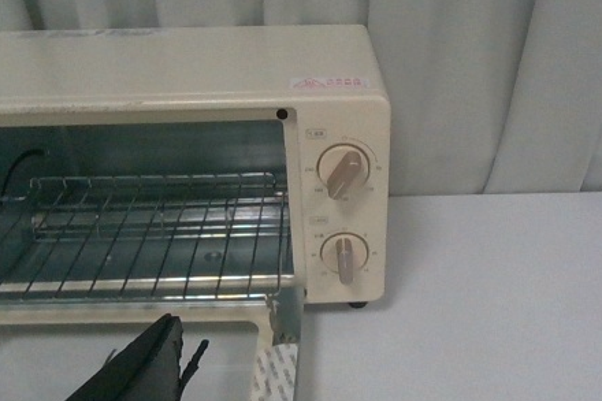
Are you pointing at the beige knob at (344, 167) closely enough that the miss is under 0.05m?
No.
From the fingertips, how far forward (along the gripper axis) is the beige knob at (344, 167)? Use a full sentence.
Along the tool axis, the beige knob at (344, 167) sits beyond the tool tip by 233mm.
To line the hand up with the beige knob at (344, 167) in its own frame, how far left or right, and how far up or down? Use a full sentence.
To line the gripper up with the beige knob at (344, 167) in its own frame, it should move 4mm to the left and 88mm down.
